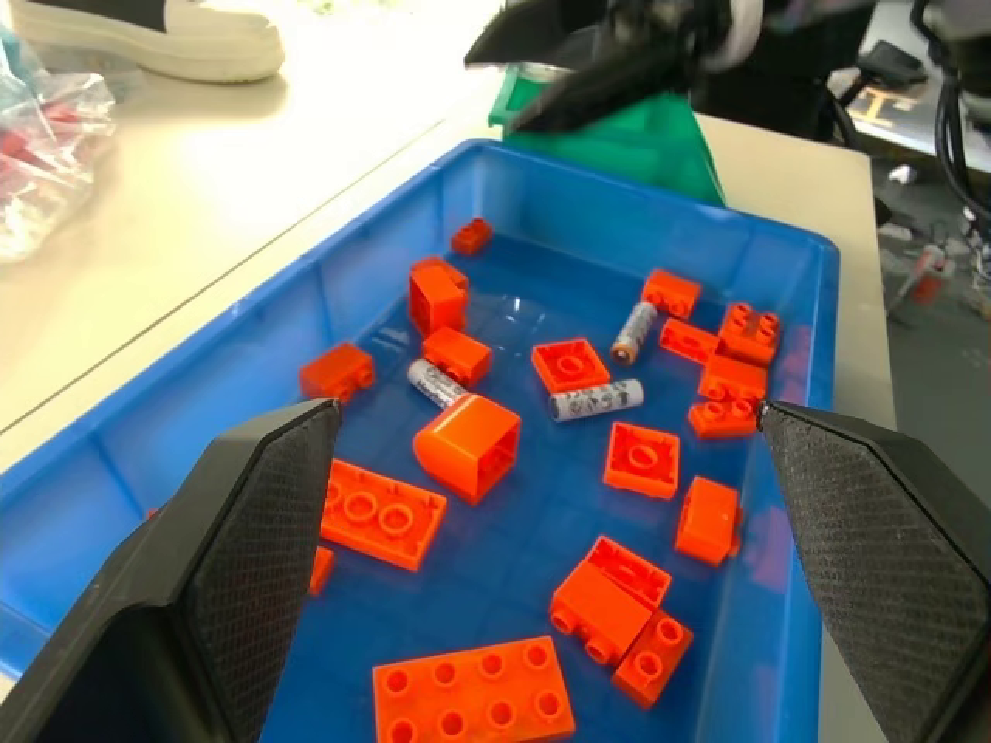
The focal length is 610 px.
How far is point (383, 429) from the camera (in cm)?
26.8
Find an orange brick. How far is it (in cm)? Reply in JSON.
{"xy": [497, 692], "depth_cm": 18.5}
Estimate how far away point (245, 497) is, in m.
0.066
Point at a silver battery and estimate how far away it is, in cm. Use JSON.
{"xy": [425, 375], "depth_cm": 28.0}
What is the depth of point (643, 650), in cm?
20.1
